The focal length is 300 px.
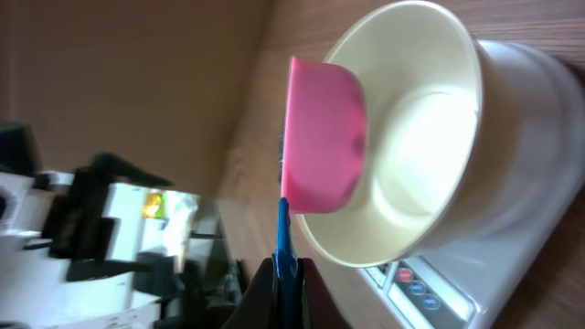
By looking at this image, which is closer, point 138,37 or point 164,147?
point 138,37

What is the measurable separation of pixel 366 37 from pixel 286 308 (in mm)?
195

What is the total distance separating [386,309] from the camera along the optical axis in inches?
10.84

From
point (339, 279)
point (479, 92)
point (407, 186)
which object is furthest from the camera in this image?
point (339, 279)

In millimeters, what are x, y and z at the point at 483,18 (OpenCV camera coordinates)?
(155, -116, 233)

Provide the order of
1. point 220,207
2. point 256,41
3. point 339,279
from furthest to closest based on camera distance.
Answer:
point 220,207 → point 256,41 → point 339,279

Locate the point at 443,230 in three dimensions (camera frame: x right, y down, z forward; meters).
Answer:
(0.074, 0.032, 0.142)

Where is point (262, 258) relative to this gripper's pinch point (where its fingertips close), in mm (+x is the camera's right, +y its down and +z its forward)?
(-51, 146, 473)

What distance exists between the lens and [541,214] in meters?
0.16

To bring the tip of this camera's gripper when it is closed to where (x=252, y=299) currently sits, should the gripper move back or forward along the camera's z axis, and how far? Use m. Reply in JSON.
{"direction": "back", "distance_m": 0.029}

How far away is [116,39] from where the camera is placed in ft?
2.49

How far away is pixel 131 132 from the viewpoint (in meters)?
0.84

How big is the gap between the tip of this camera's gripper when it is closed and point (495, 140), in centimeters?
11.3

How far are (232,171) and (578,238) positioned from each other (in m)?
0.79

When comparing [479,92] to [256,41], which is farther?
[256,41]

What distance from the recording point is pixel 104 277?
0.31 metres

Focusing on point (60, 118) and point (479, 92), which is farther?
point (60, 118)

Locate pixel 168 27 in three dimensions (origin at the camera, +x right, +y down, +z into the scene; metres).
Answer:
(-0.324, -0.365, 0.790)

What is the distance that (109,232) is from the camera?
0.33m

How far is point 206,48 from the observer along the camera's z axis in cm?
83.7

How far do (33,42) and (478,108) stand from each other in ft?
3.10

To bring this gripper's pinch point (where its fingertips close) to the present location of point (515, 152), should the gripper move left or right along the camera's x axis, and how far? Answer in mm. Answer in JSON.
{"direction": "right", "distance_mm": 119}

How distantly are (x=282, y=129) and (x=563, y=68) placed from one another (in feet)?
1.45

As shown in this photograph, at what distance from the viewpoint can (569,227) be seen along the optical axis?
0.17m

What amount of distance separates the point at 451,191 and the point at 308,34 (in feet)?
1.60

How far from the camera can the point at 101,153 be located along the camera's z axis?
33.8 centimetres

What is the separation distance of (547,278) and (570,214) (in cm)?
3.9
